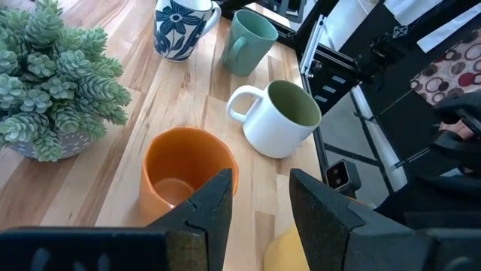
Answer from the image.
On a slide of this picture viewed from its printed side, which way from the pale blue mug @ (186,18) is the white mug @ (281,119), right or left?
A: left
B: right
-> B
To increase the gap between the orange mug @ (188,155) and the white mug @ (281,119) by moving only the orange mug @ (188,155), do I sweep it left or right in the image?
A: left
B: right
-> A
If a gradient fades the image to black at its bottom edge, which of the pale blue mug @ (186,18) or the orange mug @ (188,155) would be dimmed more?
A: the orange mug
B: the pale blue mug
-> A
